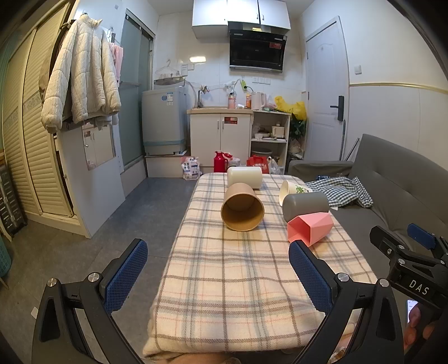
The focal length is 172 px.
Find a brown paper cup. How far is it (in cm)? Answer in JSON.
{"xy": [242, 207], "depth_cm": 42.3}
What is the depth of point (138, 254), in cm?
9.2
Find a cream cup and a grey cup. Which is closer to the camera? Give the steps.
Cream cup: pixel (244, 177), depth ~ 51.0 cm
Grey cup: pixel (305, 205), depth ~ 34.8 cm
Comparison: 34.8 < 51.0
Closer to the camera: grey cup
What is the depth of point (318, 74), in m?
1.434
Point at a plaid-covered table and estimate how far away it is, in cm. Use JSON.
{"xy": [224, 280], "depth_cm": 24.3}
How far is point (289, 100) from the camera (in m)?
2.012
